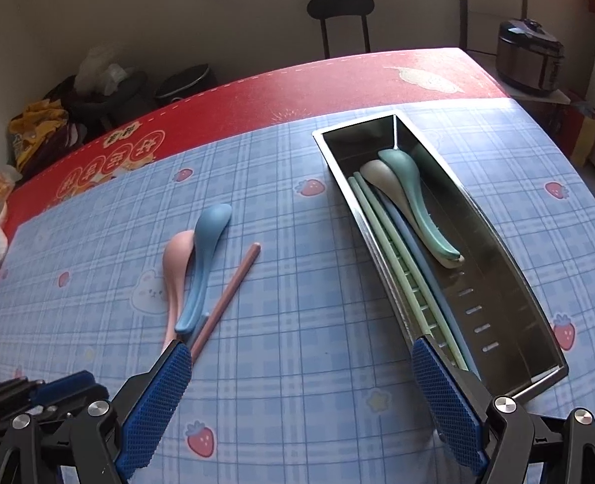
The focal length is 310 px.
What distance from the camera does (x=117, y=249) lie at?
12.91 inches

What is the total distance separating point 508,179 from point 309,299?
234mm

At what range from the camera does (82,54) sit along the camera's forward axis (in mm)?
909

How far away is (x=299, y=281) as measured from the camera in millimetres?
248

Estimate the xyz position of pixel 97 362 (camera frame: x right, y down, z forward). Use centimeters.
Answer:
(-20.2, 11.7, 24.5)

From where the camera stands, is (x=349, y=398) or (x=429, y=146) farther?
(x=429, y=146)

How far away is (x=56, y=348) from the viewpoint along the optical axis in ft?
0.873

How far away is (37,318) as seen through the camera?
30.3 centimetres

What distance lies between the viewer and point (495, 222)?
0.235 m

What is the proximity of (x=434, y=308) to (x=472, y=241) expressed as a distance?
0.210ft

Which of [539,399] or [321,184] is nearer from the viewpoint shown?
[539,399]

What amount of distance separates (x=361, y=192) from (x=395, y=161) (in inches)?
1.72

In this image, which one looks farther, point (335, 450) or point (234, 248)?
point (234, 248)

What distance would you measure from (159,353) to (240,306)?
86mm

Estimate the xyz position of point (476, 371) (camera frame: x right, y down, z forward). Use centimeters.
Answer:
(12.1, 8.5, 16.9)

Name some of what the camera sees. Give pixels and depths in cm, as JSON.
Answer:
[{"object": "teal spoon", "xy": [413, 201], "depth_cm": 24.6}, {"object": "steel utensil tray", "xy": [518, 301], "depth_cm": 16.6}, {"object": "red printed cloth", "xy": [304, 87], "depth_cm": 44.2}, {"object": "spoons", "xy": [200, 272], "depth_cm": 26.8}, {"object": "dark stool", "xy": [341, 3], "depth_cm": 84.6}]

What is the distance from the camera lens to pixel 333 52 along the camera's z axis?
1043 millimetres

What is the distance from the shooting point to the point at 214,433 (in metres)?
0.189
